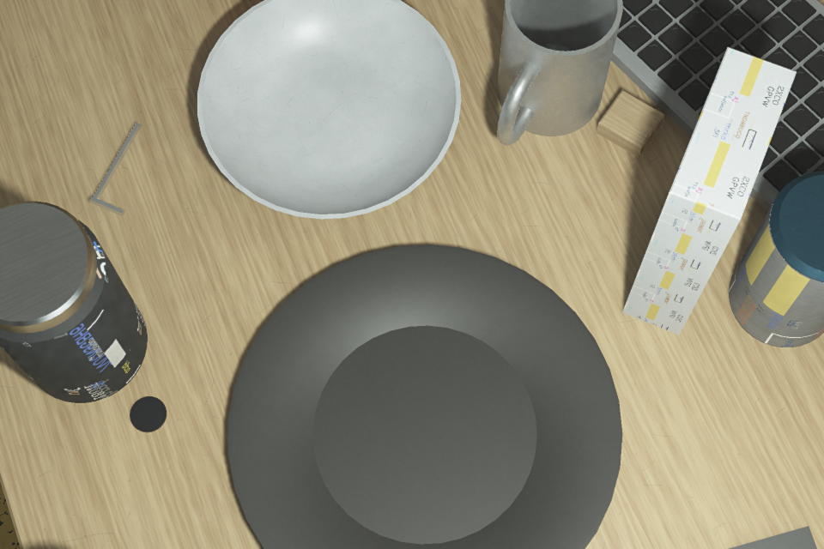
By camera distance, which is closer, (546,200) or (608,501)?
(608,501)

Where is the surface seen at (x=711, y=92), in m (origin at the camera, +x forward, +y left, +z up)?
(0.720, -0.153, 0.093)

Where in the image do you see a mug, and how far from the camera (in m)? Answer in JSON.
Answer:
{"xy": [553, 74], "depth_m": 0.839}

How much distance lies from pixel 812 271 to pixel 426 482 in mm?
253

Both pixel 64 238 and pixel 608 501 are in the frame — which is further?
pixel 608 501

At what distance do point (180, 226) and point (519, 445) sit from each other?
25.6 cm

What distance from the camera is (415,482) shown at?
83.4cm

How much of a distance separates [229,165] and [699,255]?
11.98 inches

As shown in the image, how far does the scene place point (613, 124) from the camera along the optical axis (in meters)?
0.900

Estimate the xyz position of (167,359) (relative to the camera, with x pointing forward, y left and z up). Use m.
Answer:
(0.866, 0.150, -0.052)

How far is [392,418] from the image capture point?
33.37 inches

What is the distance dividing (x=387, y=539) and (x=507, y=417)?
10.2 centimetres

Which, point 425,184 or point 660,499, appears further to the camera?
point 425,184

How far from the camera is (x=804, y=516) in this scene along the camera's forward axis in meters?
0.828

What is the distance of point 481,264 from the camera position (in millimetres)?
871

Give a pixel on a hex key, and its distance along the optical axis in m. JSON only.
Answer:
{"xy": [111, 173], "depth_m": 0.907}

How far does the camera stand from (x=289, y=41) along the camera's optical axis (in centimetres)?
93.1

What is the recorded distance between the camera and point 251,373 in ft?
2.784

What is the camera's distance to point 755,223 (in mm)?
893
